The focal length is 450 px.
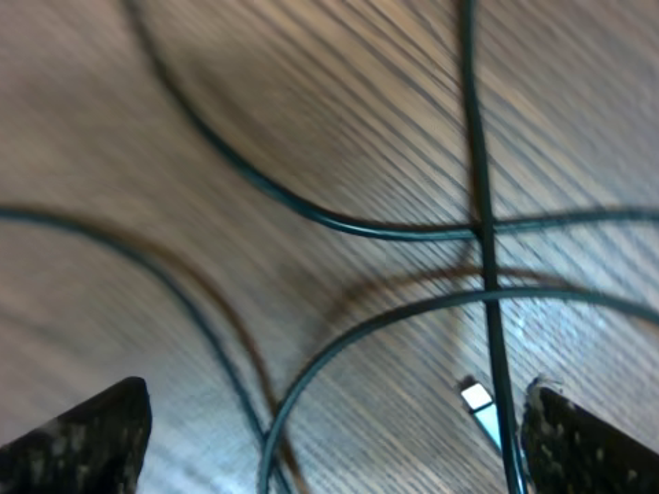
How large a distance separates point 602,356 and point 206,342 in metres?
0.137

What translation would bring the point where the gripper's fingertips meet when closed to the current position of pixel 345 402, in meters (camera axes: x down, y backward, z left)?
(0.020, -0.060, -0.004)

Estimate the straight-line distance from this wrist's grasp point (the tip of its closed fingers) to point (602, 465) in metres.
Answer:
0.049

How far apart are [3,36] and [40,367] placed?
11.6 centimetres

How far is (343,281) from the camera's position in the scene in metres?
0.153

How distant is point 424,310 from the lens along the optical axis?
0.496ft

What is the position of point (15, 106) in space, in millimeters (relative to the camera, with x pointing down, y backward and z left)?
(-49, -157, 108)

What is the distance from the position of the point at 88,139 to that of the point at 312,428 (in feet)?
0.416

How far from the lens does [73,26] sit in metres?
0.154

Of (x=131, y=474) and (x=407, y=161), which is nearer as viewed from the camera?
(x=131, y=474)

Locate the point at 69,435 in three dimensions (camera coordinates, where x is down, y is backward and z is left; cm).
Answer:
(2.9, -6.9, 4.0)

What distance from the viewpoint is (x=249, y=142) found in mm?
152

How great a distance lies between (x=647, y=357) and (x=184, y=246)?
0.164 m

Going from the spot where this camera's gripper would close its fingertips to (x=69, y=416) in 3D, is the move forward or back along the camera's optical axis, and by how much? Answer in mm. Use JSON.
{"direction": "back", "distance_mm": 21}

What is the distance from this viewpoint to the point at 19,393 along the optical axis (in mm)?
161

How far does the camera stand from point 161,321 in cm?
15.7

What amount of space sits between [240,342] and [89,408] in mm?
79

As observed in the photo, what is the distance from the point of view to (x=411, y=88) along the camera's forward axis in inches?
5.91

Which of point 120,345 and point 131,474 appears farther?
point 120,345

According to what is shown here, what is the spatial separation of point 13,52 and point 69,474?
15.1cm

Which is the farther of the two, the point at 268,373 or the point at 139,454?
the point at 268,373

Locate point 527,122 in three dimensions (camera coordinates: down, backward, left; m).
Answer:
(-0.042, -0.148, -0.067)

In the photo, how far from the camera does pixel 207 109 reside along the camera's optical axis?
153 mm

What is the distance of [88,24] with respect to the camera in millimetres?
154

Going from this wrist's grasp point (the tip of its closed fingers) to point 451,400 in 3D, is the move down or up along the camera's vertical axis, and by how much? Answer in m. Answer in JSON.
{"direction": "down", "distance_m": 0.019}
